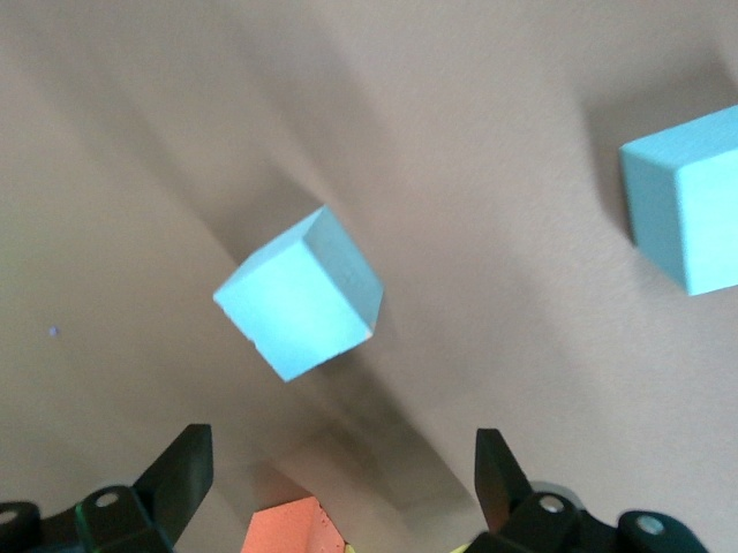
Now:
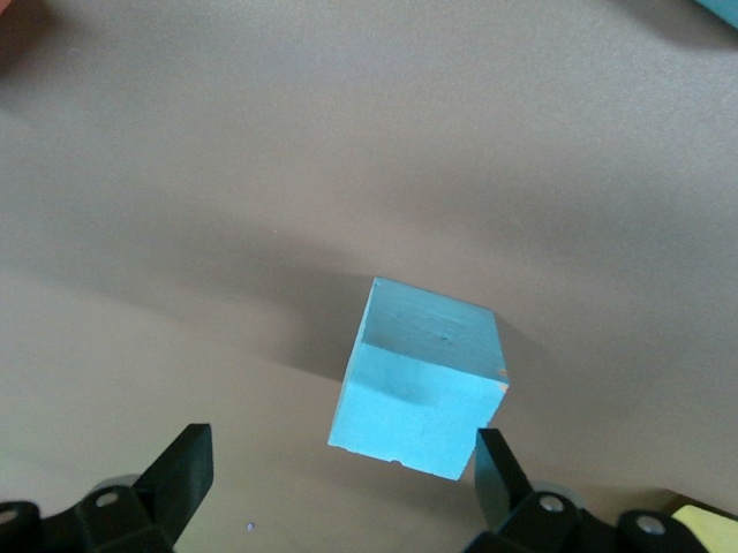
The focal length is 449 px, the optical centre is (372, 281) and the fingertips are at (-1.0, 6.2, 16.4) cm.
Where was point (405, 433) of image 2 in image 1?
[278, 324]
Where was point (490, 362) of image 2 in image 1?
[369, 315]
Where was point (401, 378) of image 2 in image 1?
[309, 283]
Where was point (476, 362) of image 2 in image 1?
[361, 308]
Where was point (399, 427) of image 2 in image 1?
[278, 317]
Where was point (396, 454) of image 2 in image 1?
[258, 336]
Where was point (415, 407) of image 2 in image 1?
[302, 310]
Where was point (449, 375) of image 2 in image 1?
[340, 303]
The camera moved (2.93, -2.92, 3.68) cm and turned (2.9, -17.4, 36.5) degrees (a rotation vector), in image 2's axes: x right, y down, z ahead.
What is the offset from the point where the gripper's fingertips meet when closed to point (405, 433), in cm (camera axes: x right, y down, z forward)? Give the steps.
Match in image 1: (278, 324)
Lens distortion: small
Corrected for the turn = (278, 324) rotated by (-2.9, 17.4, -36.5) degrees = (458, 351)
Shift in y = 351 − 433 = -82 px
Pixels from centre = 351 − 281 = 70 px
Depth = (focal length × move down − pixels from centre × move ahead) ÷ shift = (449 × (-2.92) − 70 × 3.68) ÷ (-82) = (-1311.08 − 257.6) ÷ (-82) = -1568.68 ÷ (-82) = 19.1 cm
Right of the camera = (x − centre x) × depth ÷ focal length = (405 − 372) × 19.1 ÷ 449 = 1.4 cm
Down from the camera = (y − centre y) × depth ÷ focal length = (433 − 281) × 19.1 ÷ 449 = 6.5 cm
From the fingertips = (right, down, depth) − fingertips = (1.4, 6.5, 19.1) − (-1.0, 6.2, 16.4) = (2.4, 0.3, 2.7) cm
Would the fingertips close on that exact spot? no
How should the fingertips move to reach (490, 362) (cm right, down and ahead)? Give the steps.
Match in image 1: (369, 315)
Lens distortion: small
Corrected for the turn = (369, 315) rotated by (-2.9, 17.4, -36.5) degrees = (530, 290)
Shift in y = 290 − 362 = -72 px
Pixels from centre = 290 − 281 = 9 px
Depth = (focal length × move down − pixels from centre × move ahead) ÷ shift = (449 × (-2.92) − 9 × 3.68) ÷ (-72) = (-1311.08 − 33.12) ÷ (-72) = -1344.2 ÷ (-72) = 18.7 cm
Right of the camera = (x − centre x) × depth ÷ focal length = (490 − 372) × 18.7 ÷ 449 = 4.9 cm
Down from the camera = (y − centre y) × depth ÷ focal length = (362 − 281) × 18.7 ÷ 449 = 3.4 cm
From the fingertips = (right, down, depth) − fingertips = (4.9, 3.4, 18.7) − (-1.0, 6.2, 16.4) = (5.9, -2.8, 2.3) cm
Would the fingertips close on that exact spot? no
